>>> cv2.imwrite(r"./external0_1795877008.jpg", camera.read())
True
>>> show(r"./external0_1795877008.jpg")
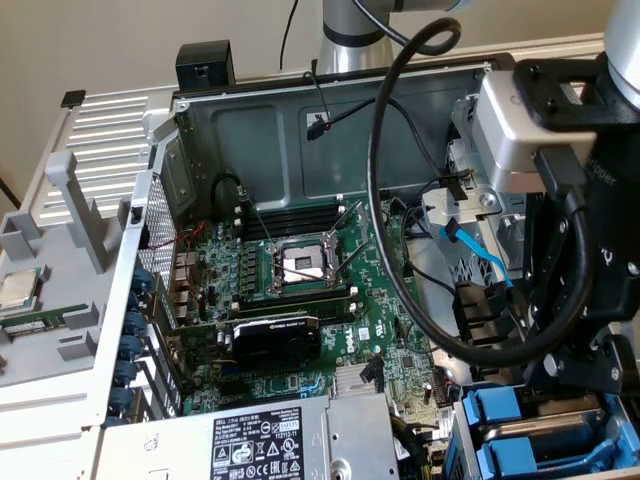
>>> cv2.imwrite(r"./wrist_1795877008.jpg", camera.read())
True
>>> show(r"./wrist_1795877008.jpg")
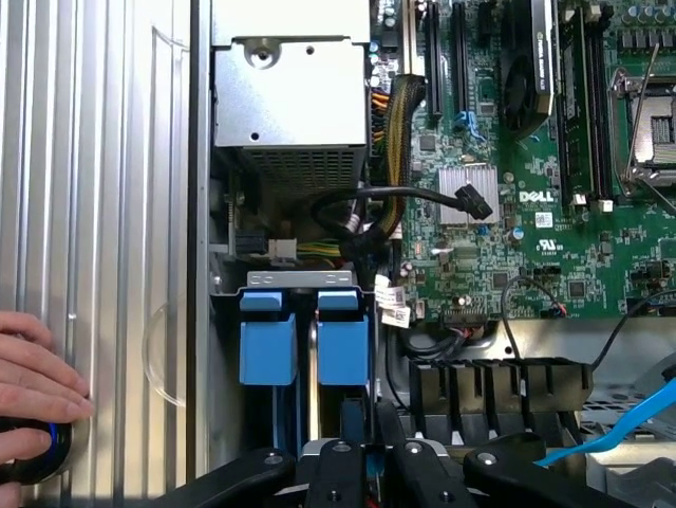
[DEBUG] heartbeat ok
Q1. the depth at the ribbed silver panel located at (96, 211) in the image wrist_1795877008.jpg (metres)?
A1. 0.342 m

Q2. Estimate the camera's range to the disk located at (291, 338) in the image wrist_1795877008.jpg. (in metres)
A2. 0.174 m

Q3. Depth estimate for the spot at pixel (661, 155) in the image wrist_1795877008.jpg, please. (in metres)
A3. 0.319 m

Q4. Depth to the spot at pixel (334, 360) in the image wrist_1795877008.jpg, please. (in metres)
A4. 0.173 m

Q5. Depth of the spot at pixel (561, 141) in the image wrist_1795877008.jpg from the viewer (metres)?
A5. 0.319 m

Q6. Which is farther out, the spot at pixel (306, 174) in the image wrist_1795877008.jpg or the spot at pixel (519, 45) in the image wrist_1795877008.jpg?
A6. the spot at pixel (519, 45) in the image wrist_1795877008.jpg

